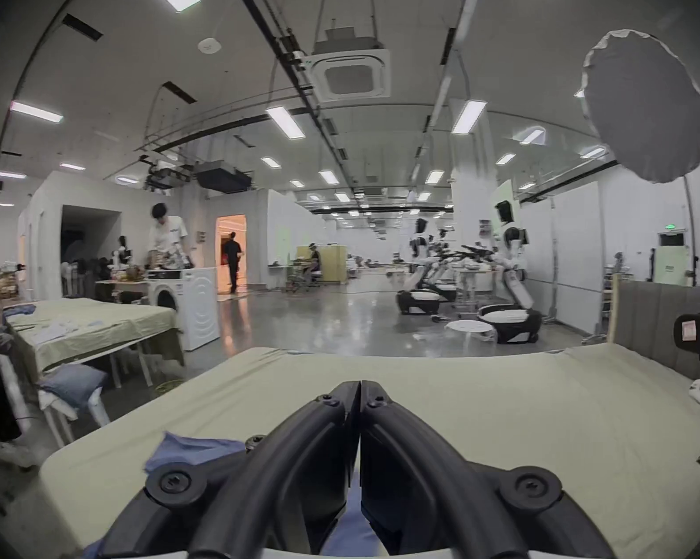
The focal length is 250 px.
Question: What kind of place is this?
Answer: It is a large indoor workshop-like hall with a shiny grey floor and ceiling lights.

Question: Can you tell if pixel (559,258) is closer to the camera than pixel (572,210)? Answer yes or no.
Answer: no

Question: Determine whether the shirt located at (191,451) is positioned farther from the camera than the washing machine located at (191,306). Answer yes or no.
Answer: no

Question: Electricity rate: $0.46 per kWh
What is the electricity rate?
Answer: The electricity rate is $0.46 per kWh.

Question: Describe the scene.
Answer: A black two-fingered gripper points over a bed-like surface covered in pale green cloth, with some blue fabric beneath it. Beyond it is a large hall with a white washing machine and a few people on the left, and wheeled robot-like machines on the right. Rows of bright lights run along the ceiling.

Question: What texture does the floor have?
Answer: Smooth, glossy and reflective

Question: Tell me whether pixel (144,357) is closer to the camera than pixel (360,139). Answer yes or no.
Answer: yes

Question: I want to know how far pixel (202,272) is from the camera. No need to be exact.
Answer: The distance between the lens and pixel (202,272) is 2.4 m.

